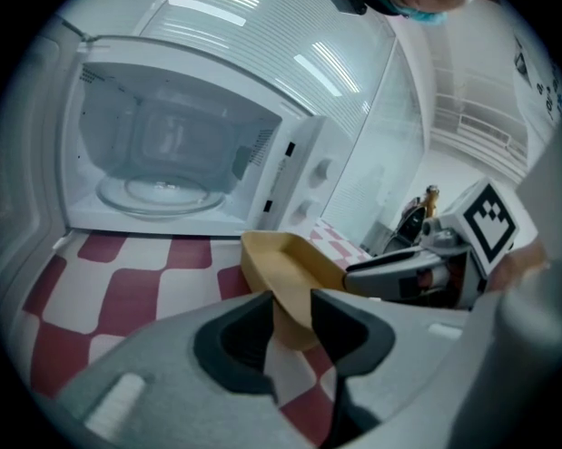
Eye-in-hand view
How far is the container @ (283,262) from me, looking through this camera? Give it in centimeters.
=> ~22.0 centimeters
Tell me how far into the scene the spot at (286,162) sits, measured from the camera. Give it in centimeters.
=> ~21.6 centimeters
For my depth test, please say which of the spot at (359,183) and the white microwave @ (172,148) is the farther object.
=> the spot at (359,183)
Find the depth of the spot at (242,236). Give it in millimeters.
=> ~179 millimeters
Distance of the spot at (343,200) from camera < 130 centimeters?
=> yes
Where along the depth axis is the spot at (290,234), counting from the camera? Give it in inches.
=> ~9.1 inches
